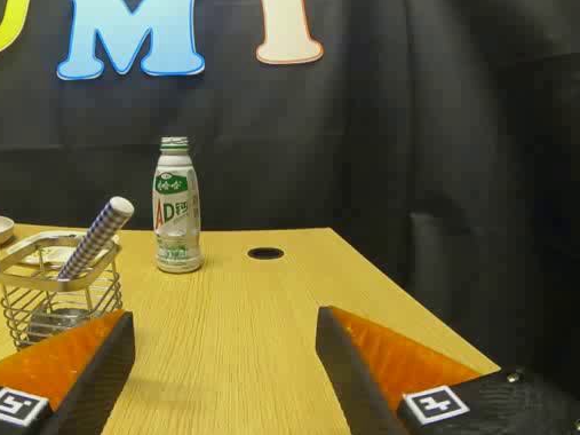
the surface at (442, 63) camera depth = 76.6 centimeters
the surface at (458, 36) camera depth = 70.5 centimeters
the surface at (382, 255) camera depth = 96.6 centimeters
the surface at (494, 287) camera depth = 68.5 centimeters
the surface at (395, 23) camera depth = 85.1 centimeters
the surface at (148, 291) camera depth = 41.9 centimeters
